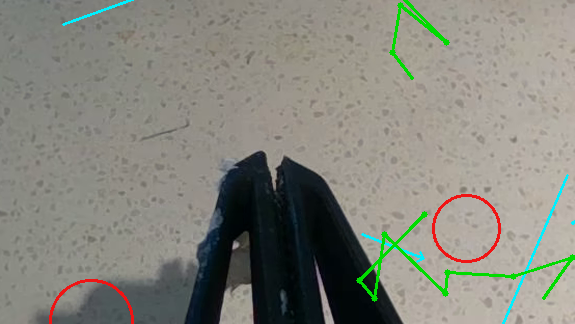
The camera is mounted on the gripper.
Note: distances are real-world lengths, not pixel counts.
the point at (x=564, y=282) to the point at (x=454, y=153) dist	7.8cm
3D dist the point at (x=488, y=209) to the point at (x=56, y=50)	23.3cm
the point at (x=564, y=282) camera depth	32.0cm
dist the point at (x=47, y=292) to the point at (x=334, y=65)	18.3cm
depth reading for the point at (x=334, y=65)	35.3cm
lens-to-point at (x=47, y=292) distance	30.6cm
